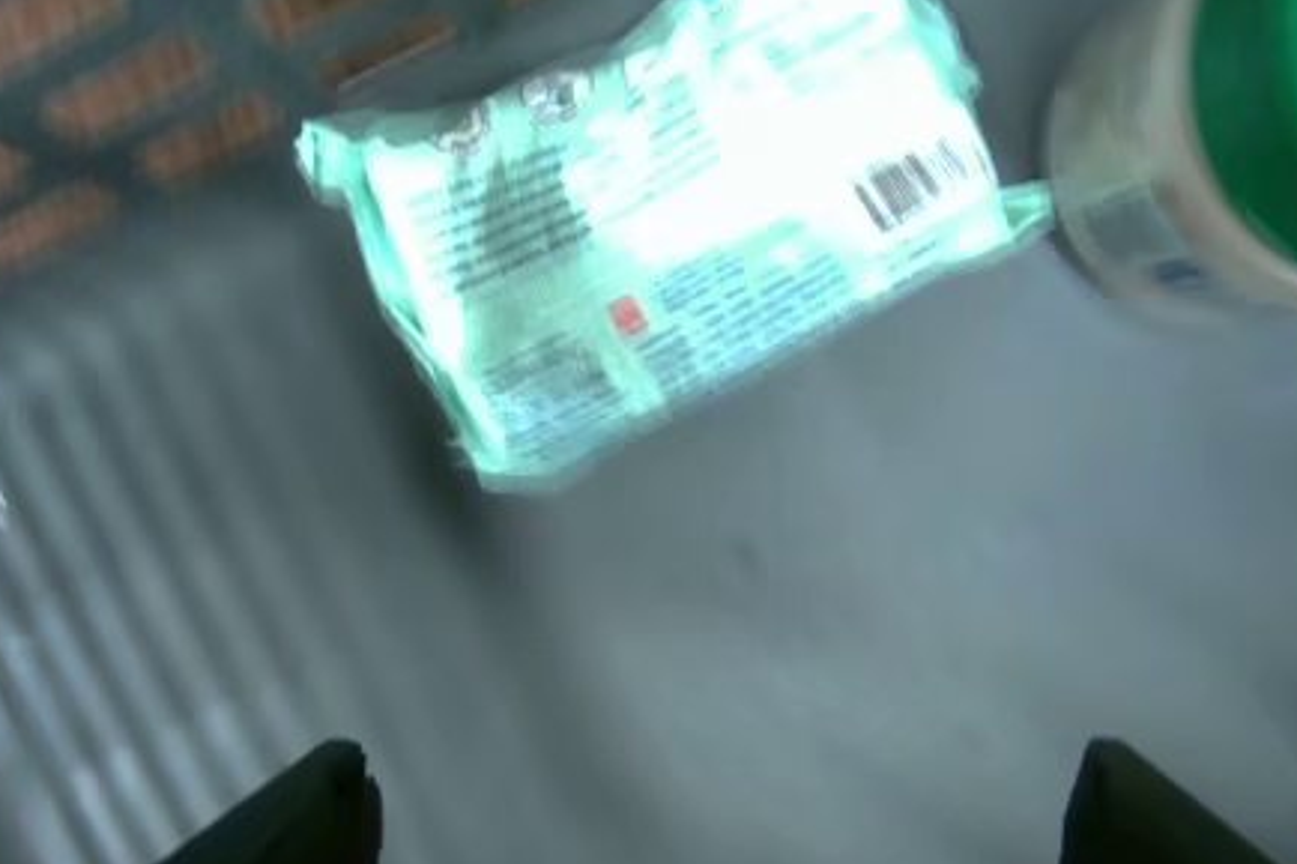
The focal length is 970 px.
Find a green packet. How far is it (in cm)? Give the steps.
Location: (629, 225)
Edges: (391, 324), (955, 35)
Size in pixels = sqrt((955 - 391)**2 + (324 - 35)**2) = 634 px
Physical size ~ 11.3 cm
Distance = focal length * physical size / size in pixels = 970 * 11.3 / 634 = 17.3 cm
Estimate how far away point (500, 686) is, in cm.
20.7
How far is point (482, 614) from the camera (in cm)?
20.6
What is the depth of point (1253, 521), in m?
0.197
